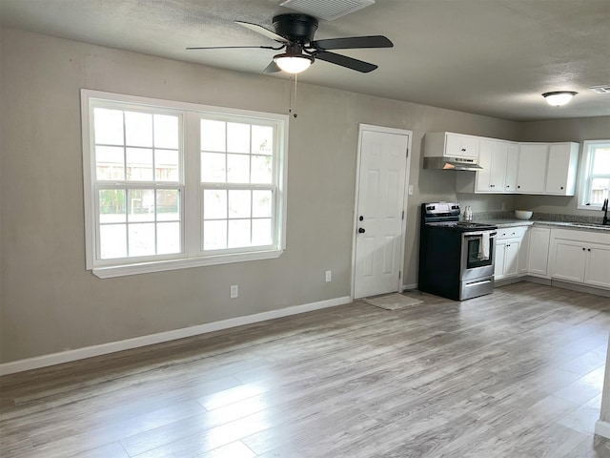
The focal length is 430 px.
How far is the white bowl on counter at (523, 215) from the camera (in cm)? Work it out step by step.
Edge pixels: (514, 214), (532, 215)
Physical span ~ 28.8 cm
Span in the image = sqrt((532 - 514)**2 + (215 - 214)**2) = 18 px
Depth = focal length * physical span / span in the image = 430 * 28.8 / 18 = 688.0 cm
